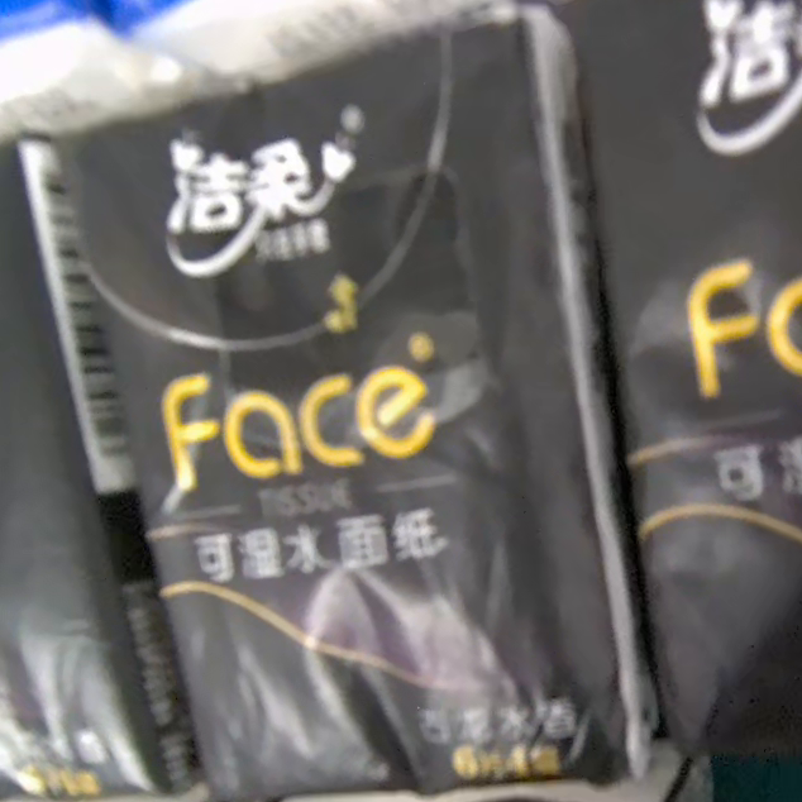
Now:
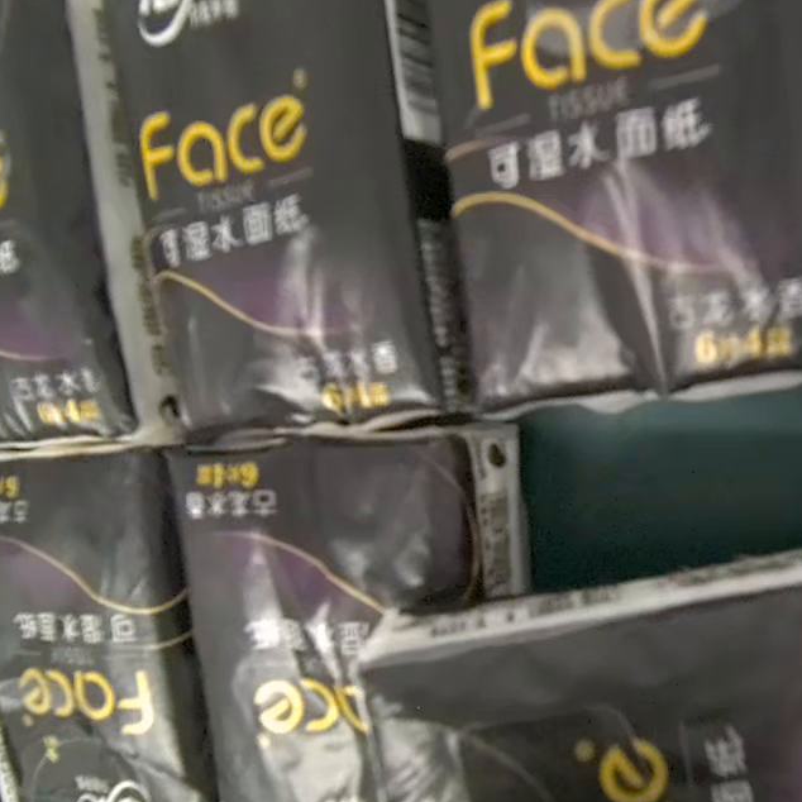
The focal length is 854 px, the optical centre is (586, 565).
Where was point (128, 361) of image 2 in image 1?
out of view
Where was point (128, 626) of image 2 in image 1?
out of view
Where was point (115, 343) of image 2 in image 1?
out of view
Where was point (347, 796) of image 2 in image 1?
out of view
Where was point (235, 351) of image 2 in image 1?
out of view
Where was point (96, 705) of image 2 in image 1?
out of view
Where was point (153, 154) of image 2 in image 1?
out of view
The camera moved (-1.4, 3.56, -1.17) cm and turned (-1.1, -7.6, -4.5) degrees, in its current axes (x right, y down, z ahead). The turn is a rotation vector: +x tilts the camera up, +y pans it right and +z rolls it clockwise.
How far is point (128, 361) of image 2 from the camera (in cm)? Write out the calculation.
In image 1: out of view, so can't triangulate
Estimated depth ~ 12.2 cm
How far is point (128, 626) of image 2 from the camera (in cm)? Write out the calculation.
In image 1: out of view, so can't triangulate
Estimated depth ~ 12.8 cm
